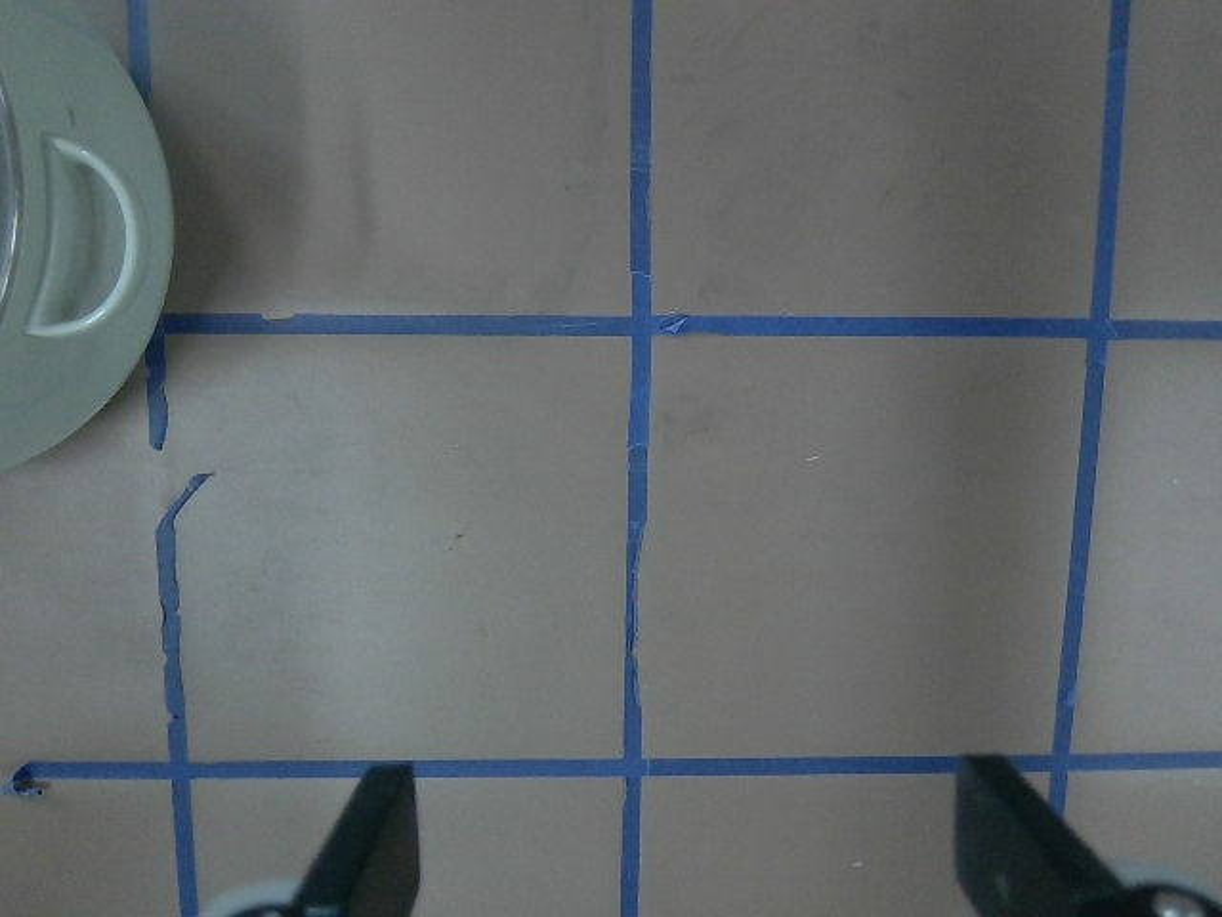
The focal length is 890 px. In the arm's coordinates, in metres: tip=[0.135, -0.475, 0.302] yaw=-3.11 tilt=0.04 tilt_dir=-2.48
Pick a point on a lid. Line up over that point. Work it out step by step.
Lid: at (10, 176)
Where the gripper would land: (621, 526)
Gap right in the picture ~ -0.212 m
Gap up in the picture ~ 0.150 m
Picture right, in the arm's axes = (cos(yaw), sin(yaw)) = (cos(-3.11), sin(-3.11)) = (-1.000, -0.032)
Picture up, in the arm's axes = (-sin(yaw), cos(yaw)) = (0.032, -1.000)
Move = gap right * picture right + gap up * picture up = -0.212 * (-1.000, -0.032) + 0.150 * (0.032, -1.000) = (0.217, -0.143) m
Target = tip + move = (0.135, -0.475) + (0.217, -0.143) = (0.352, -0.618) m
Distance to move = sqrt(0.217**2 + (-0.143)**2) = 0.260 m
Lined up to begin with (within 0.02 m)? 0.260 >= 0.02, so no
